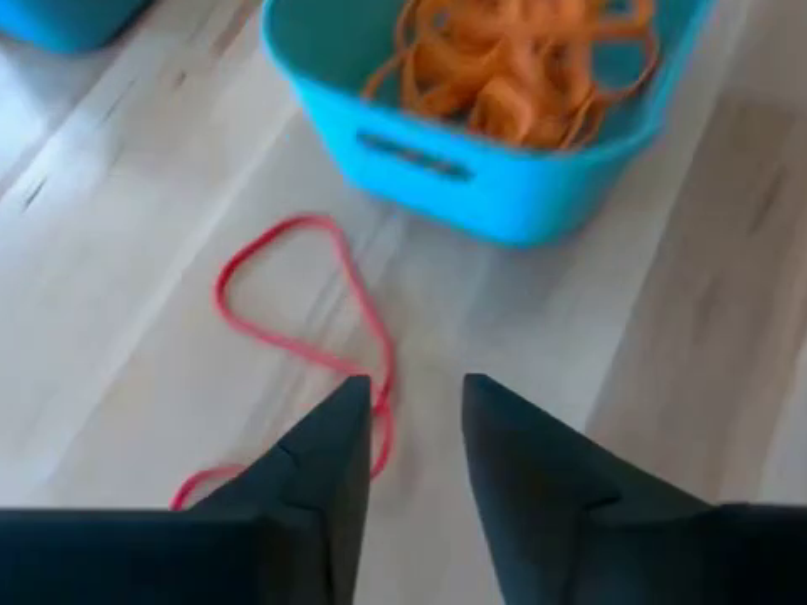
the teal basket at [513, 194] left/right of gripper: Right.
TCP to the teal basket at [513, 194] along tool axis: 3.6 centimeters.
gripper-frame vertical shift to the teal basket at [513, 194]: Up 3.6 centimeters.
